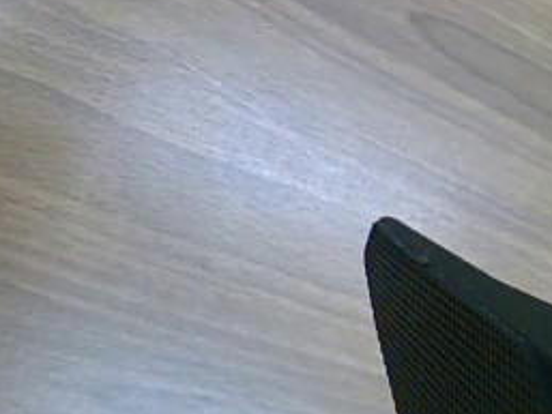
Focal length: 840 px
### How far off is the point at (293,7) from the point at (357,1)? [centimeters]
Straight line: 2.3 cm.

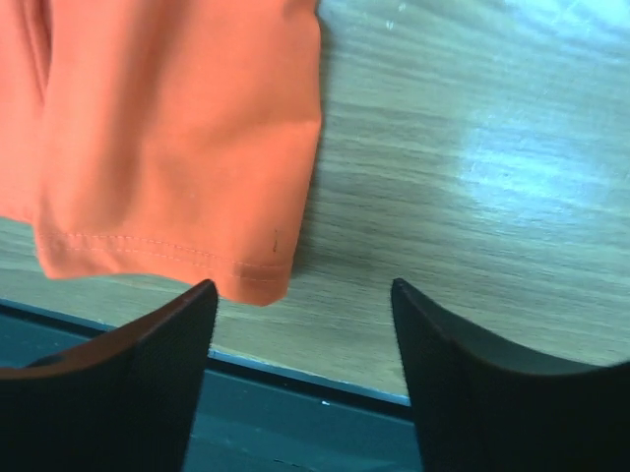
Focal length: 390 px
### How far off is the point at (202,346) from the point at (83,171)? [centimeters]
Straight line: 9.0 cm.

